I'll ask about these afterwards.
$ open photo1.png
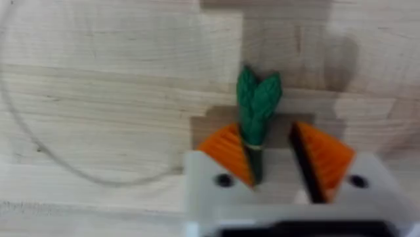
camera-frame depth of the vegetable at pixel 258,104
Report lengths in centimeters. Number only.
16.1
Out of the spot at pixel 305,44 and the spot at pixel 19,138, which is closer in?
spot at pixel 305,44
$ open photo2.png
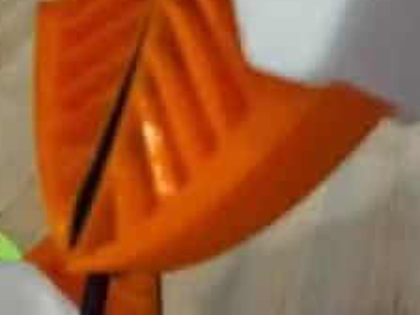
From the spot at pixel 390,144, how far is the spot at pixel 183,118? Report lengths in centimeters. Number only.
43.0
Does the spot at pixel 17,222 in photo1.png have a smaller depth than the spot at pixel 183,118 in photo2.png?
nope
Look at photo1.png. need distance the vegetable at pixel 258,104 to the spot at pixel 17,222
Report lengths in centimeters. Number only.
27.3
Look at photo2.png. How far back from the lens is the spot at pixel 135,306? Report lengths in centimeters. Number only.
11.7
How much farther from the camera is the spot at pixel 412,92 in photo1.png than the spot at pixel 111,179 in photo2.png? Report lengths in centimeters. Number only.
4.8
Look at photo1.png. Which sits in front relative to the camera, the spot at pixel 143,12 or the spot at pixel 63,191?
spot at pixel 143,12
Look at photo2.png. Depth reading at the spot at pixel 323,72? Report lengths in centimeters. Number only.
10.4
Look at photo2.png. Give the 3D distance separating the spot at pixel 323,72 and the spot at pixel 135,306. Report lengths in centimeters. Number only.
5.1
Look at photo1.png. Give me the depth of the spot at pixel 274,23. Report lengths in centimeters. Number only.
16.5
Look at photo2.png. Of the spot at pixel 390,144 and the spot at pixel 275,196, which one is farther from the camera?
spot at pixel 390,144
